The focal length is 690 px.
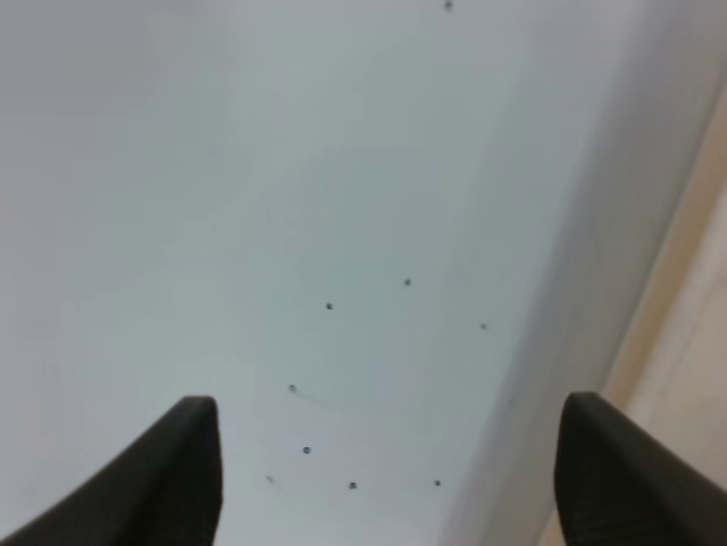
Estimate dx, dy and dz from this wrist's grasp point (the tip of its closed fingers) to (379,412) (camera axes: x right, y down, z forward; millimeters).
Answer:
(0, 21, 137)

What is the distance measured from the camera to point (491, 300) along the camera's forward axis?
0.250m

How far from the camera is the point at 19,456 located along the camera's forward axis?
0.914 ft

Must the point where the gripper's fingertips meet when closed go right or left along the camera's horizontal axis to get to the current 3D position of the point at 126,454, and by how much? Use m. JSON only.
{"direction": "left", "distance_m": 0.038}

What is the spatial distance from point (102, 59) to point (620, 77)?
6.85 inches

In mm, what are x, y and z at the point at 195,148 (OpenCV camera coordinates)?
(-60, -45, 240)

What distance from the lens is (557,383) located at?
0.255m

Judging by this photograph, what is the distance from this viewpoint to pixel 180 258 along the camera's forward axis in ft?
0.825

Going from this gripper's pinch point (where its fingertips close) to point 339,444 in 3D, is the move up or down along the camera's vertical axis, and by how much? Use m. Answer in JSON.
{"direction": "down", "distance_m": 0.034}

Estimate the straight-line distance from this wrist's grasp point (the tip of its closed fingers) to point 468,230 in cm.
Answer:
13.3

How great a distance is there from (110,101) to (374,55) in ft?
0.300

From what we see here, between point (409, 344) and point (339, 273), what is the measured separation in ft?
0.122

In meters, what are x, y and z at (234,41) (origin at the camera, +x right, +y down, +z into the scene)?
(-0.045, -0.079, 0.232)

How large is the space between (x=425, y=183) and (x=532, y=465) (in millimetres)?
114

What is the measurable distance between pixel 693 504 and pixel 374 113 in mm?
177

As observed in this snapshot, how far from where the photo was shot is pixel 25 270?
0.257 meters

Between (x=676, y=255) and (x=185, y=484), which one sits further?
(x=676, y=255)

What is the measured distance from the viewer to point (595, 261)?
0.244 metres

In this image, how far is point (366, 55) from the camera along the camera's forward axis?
23.3cm

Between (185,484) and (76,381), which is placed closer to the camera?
(185,484)

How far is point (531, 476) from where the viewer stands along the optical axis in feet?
0.860

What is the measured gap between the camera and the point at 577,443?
0.368 ft

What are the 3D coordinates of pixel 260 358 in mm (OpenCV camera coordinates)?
(-41, 30, 258)

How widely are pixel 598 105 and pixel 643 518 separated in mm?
174

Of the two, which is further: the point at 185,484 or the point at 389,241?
the point at 389,241
